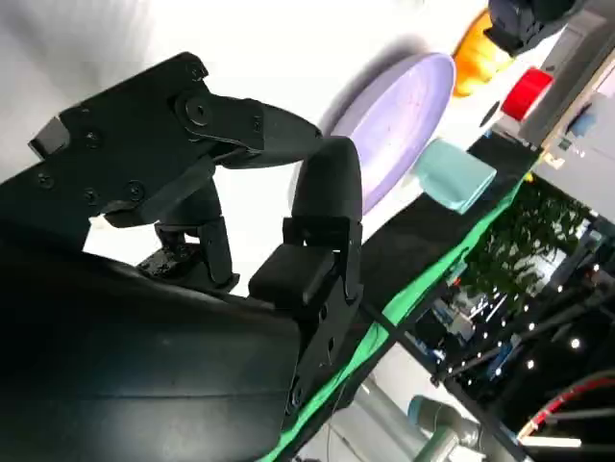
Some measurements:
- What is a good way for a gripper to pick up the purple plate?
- Grip its rim gently and keep it level
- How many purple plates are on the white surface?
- One
- I'd like the distance from the camera to the plate @ (x=404, y=107).
- Close to 377 millimeters.
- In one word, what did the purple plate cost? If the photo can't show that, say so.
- Unknown
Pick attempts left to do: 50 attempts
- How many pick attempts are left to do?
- 50 attempts
- nearer the camera? the spot @ (x=456, y=173) or point (x=412, y=94)
- Closer: point (x=412, y=94)
- Tell me how far it is between the spot @ (x=456, y=173) and the plate @ (x=404, y=107).
- Somewhere around 190 millimeters.
